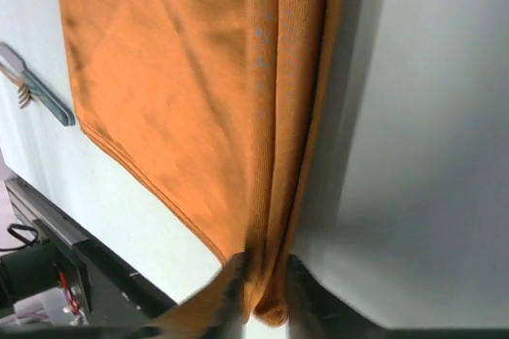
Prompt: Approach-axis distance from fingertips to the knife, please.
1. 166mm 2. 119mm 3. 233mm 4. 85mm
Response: 3. 233mm

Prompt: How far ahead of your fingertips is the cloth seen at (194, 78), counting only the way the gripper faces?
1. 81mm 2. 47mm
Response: 1. 81mm

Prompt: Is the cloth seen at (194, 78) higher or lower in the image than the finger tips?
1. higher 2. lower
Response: 1. higher

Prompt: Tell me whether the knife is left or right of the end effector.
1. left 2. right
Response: 1. left

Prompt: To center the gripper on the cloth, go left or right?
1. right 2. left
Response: 2. left

